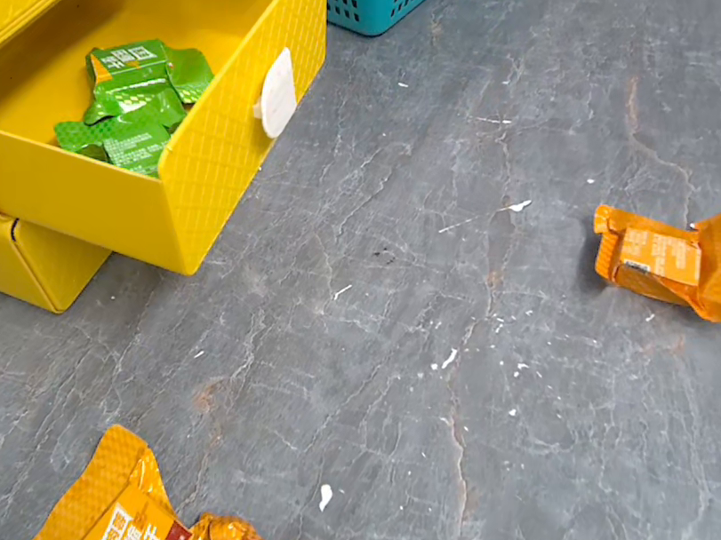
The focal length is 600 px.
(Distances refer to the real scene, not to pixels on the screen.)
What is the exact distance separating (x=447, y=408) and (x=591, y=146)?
230 millimetres

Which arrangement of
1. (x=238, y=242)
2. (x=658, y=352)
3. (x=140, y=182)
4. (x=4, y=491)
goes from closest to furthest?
(x=140, y=182) → (x=4, y=491) → (x=658, y=352) → (x=238, y=242)

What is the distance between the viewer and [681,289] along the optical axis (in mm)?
350

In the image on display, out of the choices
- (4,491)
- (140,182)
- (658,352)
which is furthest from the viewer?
(658,352)

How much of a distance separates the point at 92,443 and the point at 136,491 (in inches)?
1.93

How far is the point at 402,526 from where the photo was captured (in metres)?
0.28

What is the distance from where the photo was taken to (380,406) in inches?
12.47

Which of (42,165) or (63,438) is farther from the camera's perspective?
(63,438)

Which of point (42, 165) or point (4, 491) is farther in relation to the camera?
point (4, 491)

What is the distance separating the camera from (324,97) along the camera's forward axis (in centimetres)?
48.2

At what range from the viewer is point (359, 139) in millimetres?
449

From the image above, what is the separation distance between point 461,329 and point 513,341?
2.8cm

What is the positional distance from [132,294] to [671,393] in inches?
12.10

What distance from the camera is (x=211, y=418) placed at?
1.020ft

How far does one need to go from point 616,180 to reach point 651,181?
0.074 feet

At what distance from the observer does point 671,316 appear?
1.166ft

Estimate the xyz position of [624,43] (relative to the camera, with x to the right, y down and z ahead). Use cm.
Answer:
(22.2, -18.1, 52.6)

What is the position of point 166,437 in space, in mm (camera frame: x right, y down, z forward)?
(-102, 81, 304)

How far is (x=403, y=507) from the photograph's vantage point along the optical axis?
28.6 cm

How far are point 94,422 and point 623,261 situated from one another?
30.5 cm

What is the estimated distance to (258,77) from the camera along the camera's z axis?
0.937 ft

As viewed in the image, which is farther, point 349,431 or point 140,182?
point 349,431

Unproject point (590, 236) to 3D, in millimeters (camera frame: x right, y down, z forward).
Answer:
(144, -20, 391)
